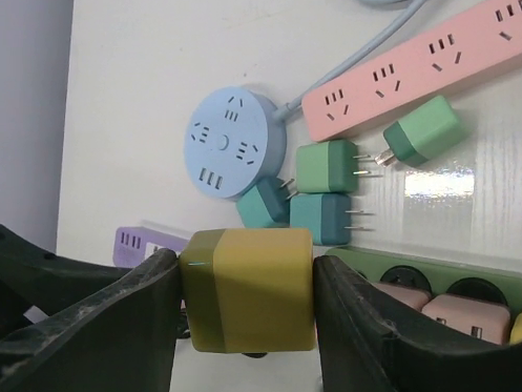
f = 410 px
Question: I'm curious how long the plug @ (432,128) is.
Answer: 0.061 meters

